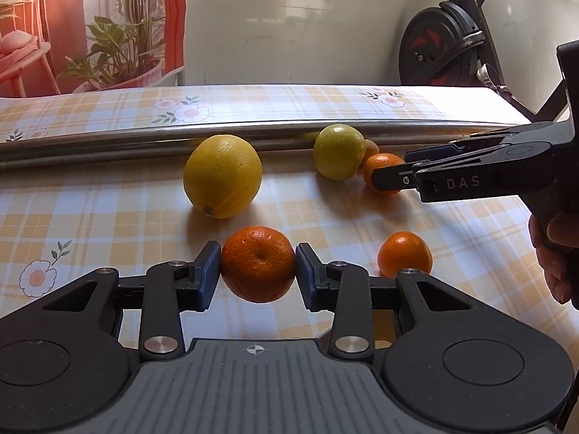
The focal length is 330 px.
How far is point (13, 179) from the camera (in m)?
0.25
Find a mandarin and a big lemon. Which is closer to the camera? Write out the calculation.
Mandarin: at (258, 263), depth ≈ 13.4 cm
Big lemon: at (222, 175), depth ≈ 21.2 cm
Depths: 13.4 < 21.2
Closer to the camera: mandarin
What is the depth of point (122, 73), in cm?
89.9
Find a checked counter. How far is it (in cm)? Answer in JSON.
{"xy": [46, 218], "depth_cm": 22.0}
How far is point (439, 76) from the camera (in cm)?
109.7
